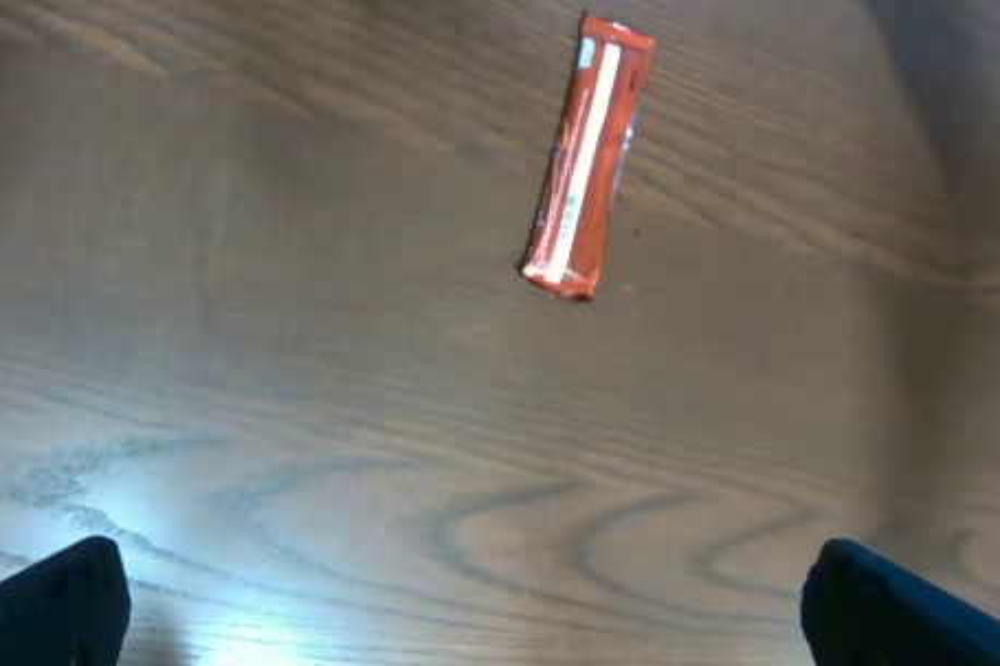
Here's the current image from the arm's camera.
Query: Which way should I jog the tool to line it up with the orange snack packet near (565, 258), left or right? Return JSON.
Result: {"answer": "right"}
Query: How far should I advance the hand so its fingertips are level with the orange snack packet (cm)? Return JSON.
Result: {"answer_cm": 34.6}
